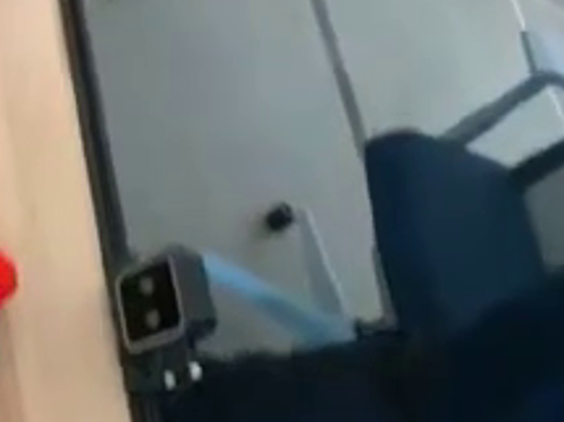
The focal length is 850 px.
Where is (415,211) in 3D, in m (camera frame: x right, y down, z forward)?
(0.211, -0.002, 1.389)

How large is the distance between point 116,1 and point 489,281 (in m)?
1.03

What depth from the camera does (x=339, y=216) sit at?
220.5cm

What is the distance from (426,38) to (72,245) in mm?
2720

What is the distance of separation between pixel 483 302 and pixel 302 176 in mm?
809

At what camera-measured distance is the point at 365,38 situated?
8.871 feet

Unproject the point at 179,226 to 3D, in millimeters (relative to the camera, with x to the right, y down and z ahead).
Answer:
(-215, 31, 1765)

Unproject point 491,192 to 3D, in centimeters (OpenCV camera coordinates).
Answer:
(38.5, -3.7, 161.5)

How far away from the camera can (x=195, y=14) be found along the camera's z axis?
6.878ft

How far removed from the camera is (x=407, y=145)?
4.772 feet

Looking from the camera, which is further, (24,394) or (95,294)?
(95,294)

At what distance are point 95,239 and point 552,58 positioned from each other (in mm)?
1150

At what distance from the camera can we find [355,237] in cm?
221.3

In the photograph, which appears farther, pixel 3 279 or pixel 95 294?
pixel 95 294

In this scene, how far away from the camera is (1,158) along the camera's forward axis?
1.486 feet

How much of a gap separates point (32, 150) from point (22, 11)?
0.319 feet

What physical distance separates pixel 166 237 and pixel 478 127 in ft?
2.12

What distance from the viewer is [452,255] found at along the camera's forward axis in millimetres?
1412

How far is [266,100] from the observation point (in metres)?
2.17

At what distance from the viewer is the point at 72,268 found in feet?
1.51
